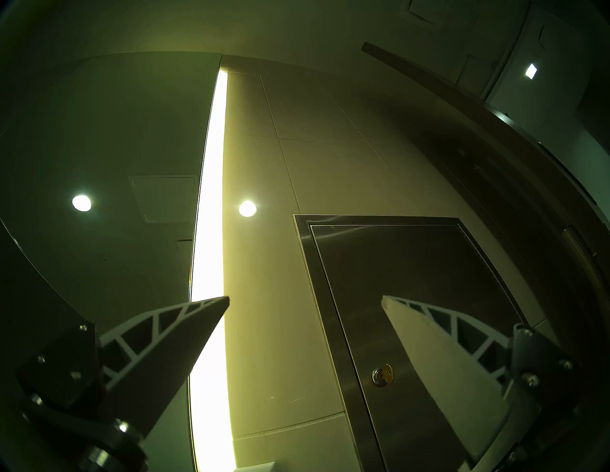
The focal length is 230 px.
> how much further back is point (351, 79) compared to point (418, 316)
Roughly is fine.
113 cm.
> How far into the scene is the small brass key at (387, 375), counting from the camera? Roughly is fine.
27 cm.
> Identify the one closer to the camera: point (521, 312) or point (424, 430).
Point (424, 430).
> Could you tell me how far apart point (351, 79) and the small brass key at (387, 375) really are? Roughly is fine.
143 cm.
> Quick one: point (232, 34) nearer the lens than point (292, 391)? Write 1 for yes and 0 for no.
0
> Find the distance between point (348, 14) and the camera. Roughly is fine.
93 cm.
> Distance from point (521, 312) to point (292, 391)? Roughly is fine.
48 cm.
